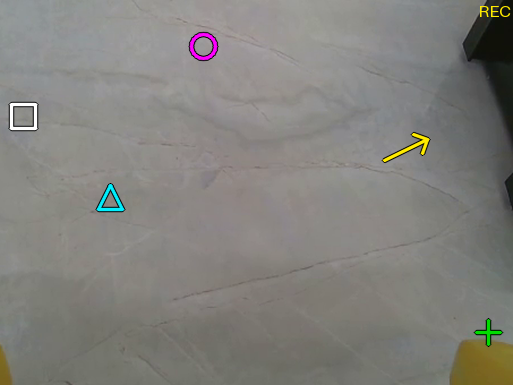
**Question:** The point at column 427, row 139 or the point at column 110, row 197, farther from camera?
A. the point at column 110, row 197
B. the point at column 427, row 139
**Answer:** B

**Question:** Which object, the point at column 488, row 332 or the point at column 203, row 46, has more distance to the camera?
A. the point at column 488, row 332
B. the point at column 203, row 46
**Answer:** B

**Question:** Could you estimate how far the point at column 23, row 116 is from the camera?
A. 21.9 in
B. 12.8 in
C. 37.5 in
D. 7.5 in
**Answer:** D

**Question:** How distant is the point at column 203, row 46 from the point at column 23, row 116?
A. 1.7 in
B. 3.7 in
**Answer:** B

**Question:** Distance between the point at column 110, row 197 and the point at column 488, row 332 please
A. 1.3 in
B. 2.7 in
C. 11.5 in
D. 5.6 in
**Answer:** D

